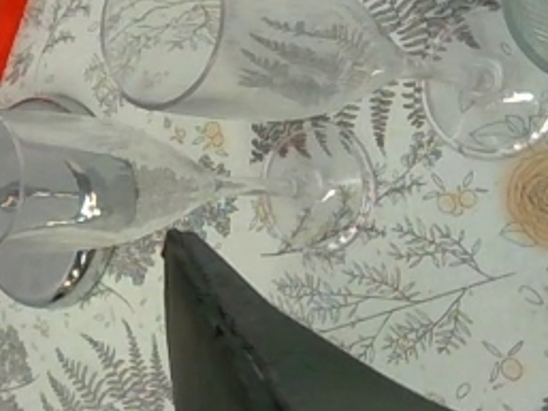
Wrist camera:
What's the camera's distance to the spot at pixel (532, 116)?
42.7cm

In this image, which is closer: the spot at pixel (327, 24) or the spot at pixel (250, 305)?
The spot at pixel (250, 305)

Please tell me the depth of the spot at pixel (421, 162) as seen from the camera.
46.0cm

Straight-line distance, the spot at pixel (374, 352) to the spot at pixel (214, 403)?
38.3cm

